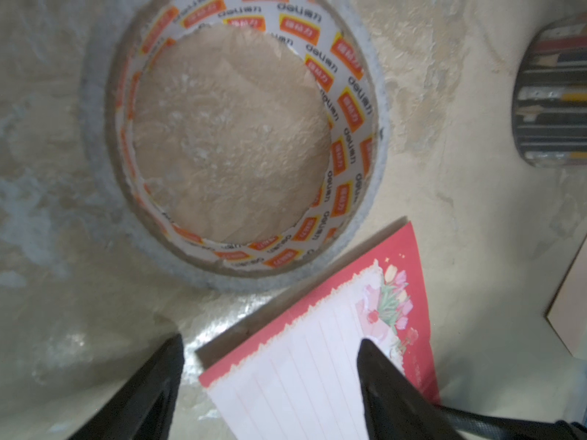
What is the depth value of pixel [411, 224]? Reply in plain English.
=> 0.141 m, roughly.
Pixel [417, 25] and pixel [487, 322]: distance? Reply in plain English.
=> About 0.197 m apart.
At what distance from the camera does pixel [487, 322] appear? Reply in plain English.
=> About 0.203 m from the camera.
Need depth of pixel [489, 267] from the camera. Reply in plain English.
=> Looks like 0.189 m.
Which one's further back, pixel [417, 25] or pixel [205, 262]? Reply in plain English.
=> I'd go with pixel [417, 25].
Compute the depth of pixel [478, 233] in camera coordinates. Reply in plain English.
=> 0.175 m.
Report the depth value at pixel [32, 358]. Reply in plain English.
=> 0.072 m, roughly.
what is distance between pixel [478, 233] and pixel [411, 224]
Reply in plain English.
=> About 0.066 m apart.
